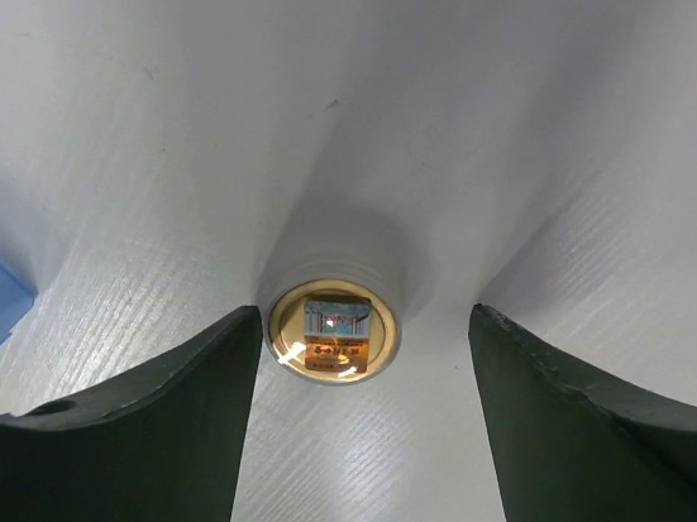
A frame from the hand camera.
The camera sees point (677, 387) at a depth of 0.161 m.
The direct distance between point (535, 437) and point (368, 319) works out to 0.055 m.
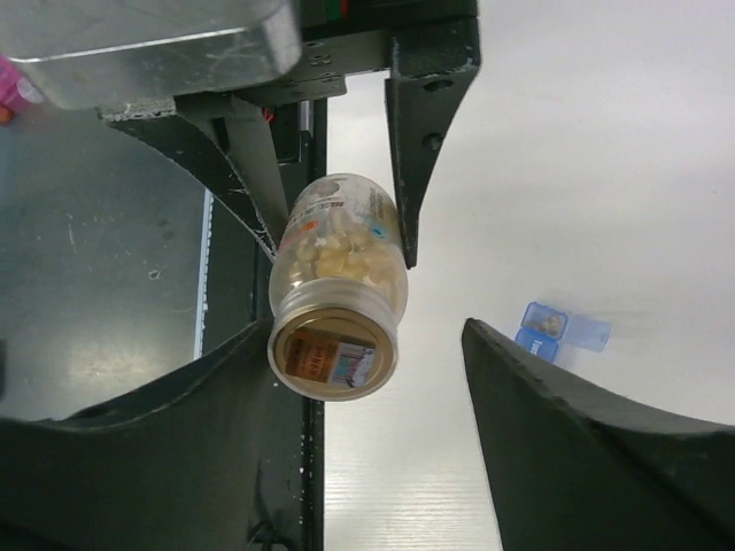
The camera sees point (521, 511) at a depth of 0.092 m.
The direct distance between point (26, 154) and point (507, 242) works out to 0.642 m.
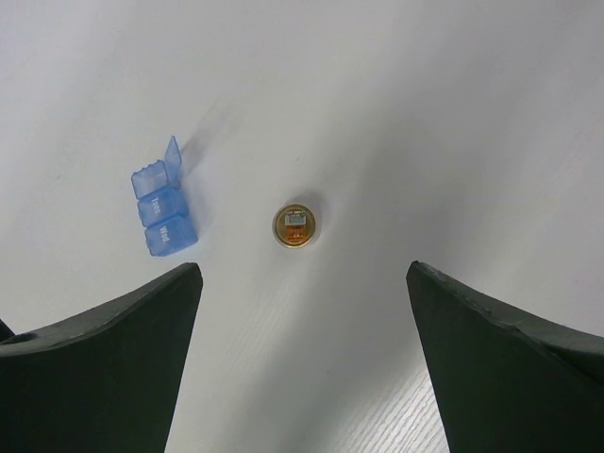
The camera sees point (93, 208) at a depth of 0.385 m.
The direct distance between point (561, 301) and point (577, 187) works out to 0.084 m.
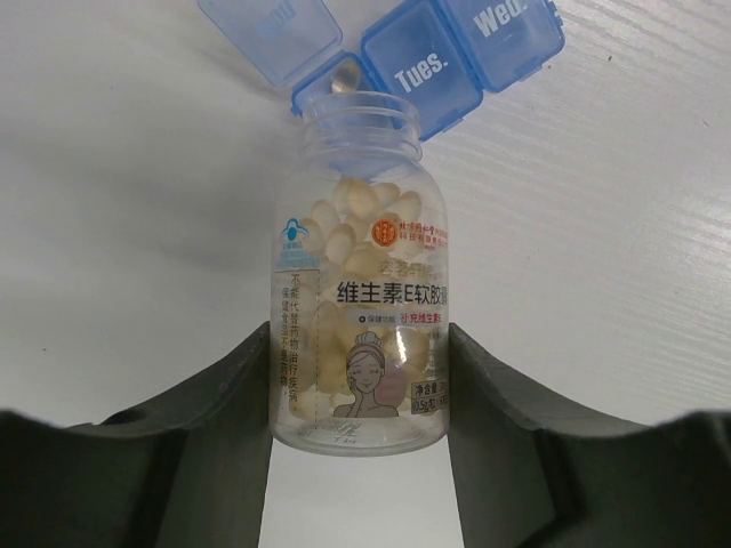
The camera sees point (289, 57) at a depth of 0.138 m.
The direct distance between point (657, 254) and point (289, 57) works out to 0.167 m.
